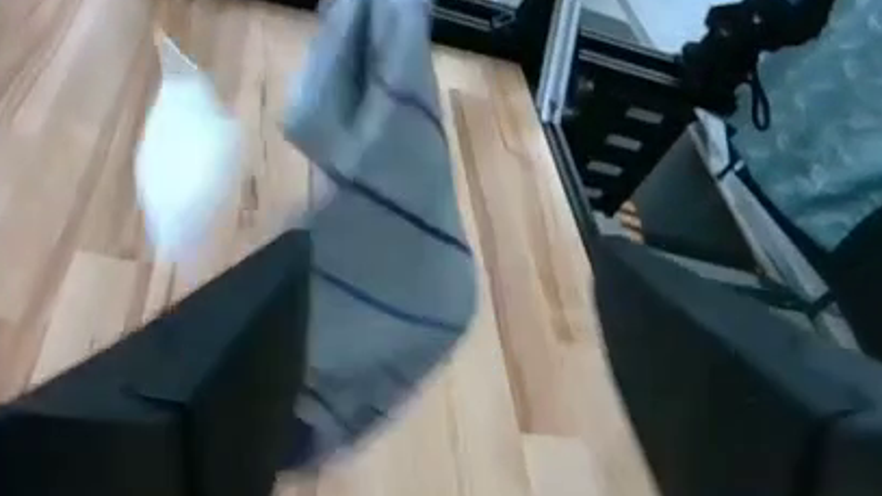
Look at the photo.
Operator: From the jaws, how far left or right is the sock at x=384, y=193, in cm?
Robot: 1.2 centimetres to the left or so.
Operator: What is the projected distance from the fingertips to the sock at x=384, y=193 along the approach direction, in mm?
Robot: 40 millimetres.
